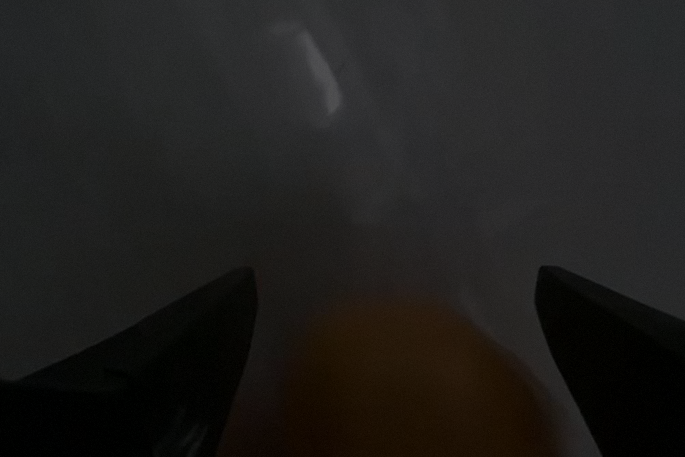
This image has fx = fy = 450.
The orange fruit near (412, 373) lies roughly five centimetres from the fingertips.
